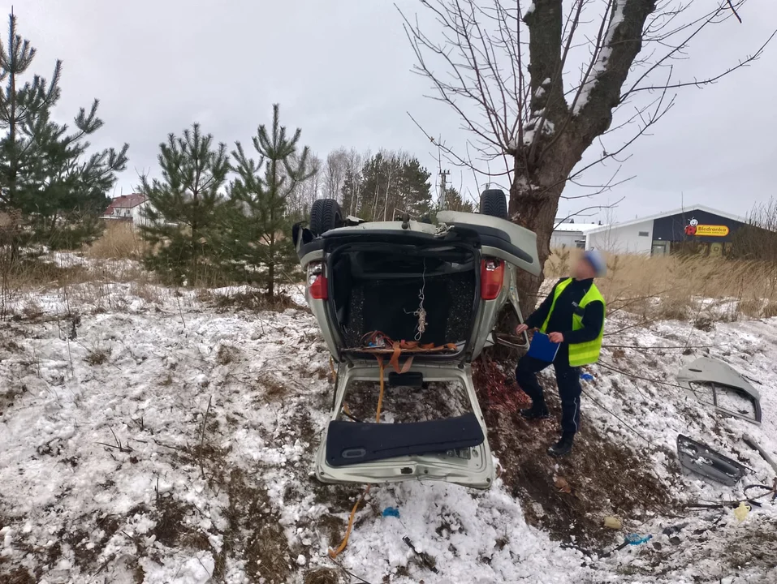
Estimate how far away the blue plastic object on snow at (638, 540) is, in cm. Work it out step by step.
Edge pixels: (626, 537), (651, 537)
True span ≈ 17.5 cm
Span in pixels = 651 - 626 = 25 px
Focal length ≈ 440 px
Distance from the camera = focal length · true span / span in pixels = 440 · 17.5 / 25 = 308.0 cm
